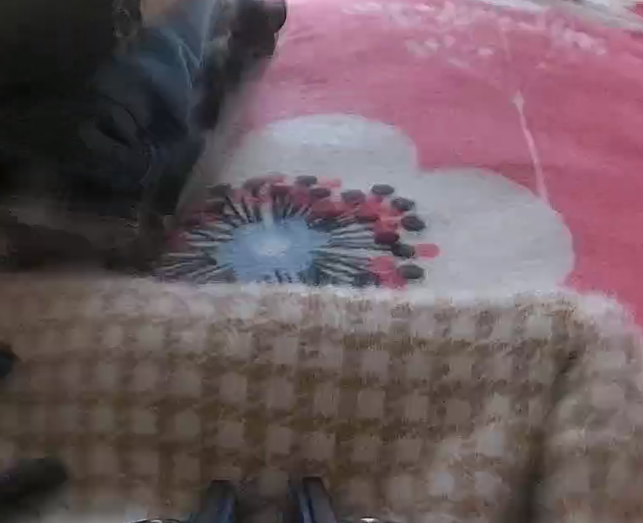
| deeper object, the pink blanket near (x=525, y=108) vs the surface at (x=323, y=154) | pink blanket near (x=525, y=108) |
| estimated depth of the surface at (x=372, y=410) (centimetres) | 15 |
| viewer distance to the surface at (x=347, y=477) (centimetres) | 14 |
| less depth (the surface at (x=188, y=235) vs the surface at (x=524, y=2)) | surface at (x=188, y=235) |
| depth to the surface at (x=272, y=458) (centimetres) | 14 |
| depth reading for the surface at (x=635, y=444) (centimetres) | 14 |
